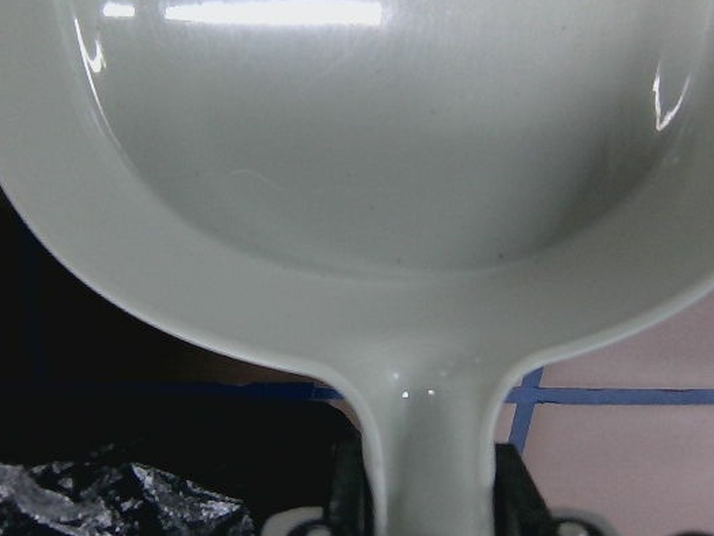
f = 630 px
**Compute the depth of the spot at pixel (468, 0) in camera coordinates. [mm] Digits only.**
190

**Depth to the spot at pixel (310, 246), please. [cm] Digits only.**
20.1

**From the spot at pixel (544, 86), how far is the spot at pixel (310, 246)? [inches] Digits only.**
3.5

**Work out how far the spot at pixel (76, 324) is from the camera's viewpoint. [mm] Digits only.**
284

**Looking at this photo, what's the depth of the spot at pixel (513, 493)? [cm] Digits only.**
13.1

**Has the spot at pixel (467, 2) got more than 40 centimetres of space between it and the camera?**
no

